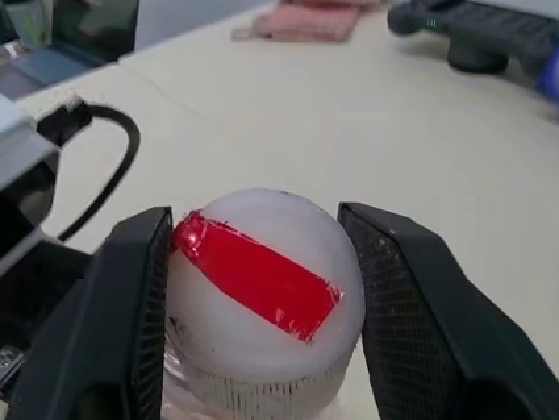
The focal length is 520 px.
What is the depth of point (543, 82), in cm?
46.6
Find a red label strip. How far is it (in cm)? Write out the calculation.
Location: (255, 275)
Opposite edges: (177, 227), (325, 318)
Apparent size = sqrt((325 - 177)^2 + (318 - 227)^2) = 174 px
Actual size: about 2.9 cm
Depth = focal length * actual size / apparent size = 520 * 2.9 / 174 = 8.7 cm
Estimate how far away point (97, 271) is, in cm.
7.4
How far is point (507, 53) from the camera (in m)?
0.520
